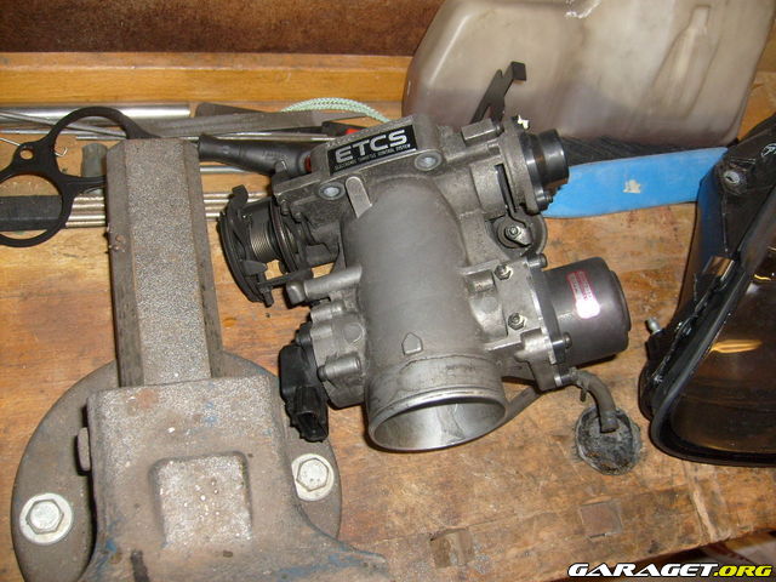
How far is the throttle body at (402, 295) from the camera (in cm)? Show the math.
Edge pixels: (239, 288), (623, 290)
Real span ≈ 22.7 cm
Apparent span = √((623 - 239)² + (290 - 288)²) = 384 px
Focal length ≈ 790 px
Depth = focal length · real span / apparent span = 790 · 22.7 / 384 = 46.7 cm
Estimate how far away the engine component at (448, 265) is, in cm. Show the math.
Edge pixels: (235, 284), (621, 286)
Real span ≈ 22.8 cm
Apparent span = √((621 - 235)² + (286 - 284)²) = 386 px
Depth = focal length · real span / apparent span = 790 · 22.8 / 386 = 46.7 cm
